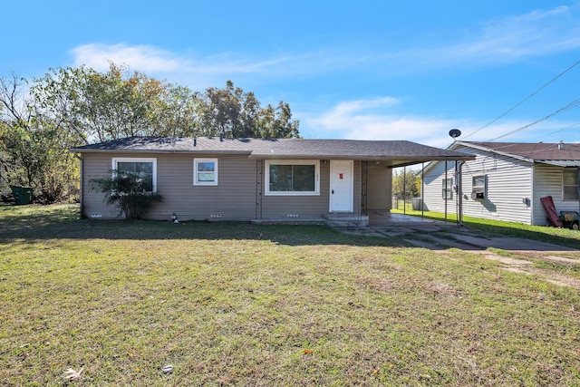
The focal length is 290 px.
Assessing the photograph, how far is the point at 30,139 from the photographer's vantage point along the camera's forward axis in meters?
17.4

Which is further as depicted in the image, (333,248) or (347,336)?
(333,248)

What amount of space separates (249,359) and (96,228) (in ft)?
25.9

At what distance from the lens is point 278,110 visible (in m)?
29.1

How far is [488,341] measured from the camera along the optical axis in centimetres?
245

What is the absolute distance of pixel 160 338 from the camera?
2432mm

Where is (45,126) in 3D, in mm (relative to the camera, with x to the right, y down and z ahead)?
(-15385, -4225, 18391)

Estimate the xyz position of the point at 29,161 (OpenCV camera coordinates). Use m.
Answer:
(-15.67, -1.91, 17.56)

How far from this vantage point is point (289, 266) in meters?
4.55

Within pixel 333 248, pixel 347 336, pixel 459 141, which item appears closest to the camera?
pixel 347 336

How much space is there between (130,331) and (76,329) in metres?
0.47

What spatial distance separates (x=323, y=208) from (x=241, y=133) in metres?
20.3

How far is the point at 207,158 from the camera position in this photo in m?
10.4

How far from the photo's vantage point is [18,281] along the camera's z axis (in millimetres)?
3658

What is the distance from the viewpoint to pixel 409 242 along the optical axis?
274 inches

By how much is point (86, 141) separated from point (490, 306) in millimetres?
24189

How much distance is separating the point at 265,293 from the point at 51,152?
20647 mm

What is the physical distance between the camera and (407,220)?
11.2 metres

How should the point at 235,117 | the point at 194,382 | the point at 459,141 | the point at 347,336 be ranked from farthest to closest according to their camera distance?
the point at 235,117 → the point at 459,141 → the point at 347,336 → the point at 194,382

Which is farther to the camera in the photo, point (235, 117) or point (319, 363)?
point (235, 117)

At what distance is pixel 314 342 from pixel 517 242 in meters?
7.27

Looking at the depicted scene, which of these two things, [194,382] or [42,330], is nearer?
[194,382]

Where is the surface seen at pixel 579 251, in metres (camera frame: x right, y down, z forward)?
(6.16, 1.23, 6.21)
